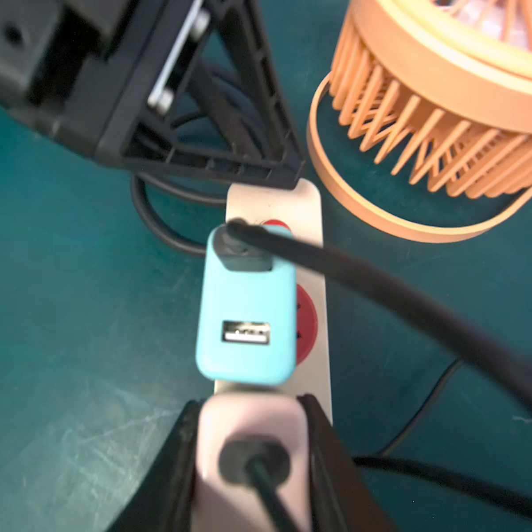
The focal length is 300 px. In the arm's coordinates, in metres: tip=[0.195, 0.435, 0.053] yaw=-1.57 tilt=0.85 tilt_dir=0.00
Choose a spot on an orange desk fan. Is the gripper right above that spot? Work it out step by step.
Orange desk fan: at (511, 89)
Spot straight below the gripper: (256, 425)
Offset right in the picture ≈ 0.098 m
Offset up in the picture ≈ 0.109 m
Picture right, in the arm's axes = (cos(yaw), sin(yaw)) = (cos(-1.57), sin(-1.57)) = (0.001, -1.000)
Picture up, in the arm's axes = (-sin(yaw), cos(yaw)) = (1.000, 0.001)
Move = offset right × picture right + offset up × picture up = 0.098 × (0.001, -1.000) + 0.109 × (1.000, 0.001) = (0.109, -0.098) m
Goal = tip + move = (0.195, 0.435) + (0.109, -0.098) = (0.304, 0.337) m
Length of the move = √(0.109² + (-0.098)²) = 0.147 m
Lined up (within 0.02 m)? 0.147 ≥ 0.02, so no
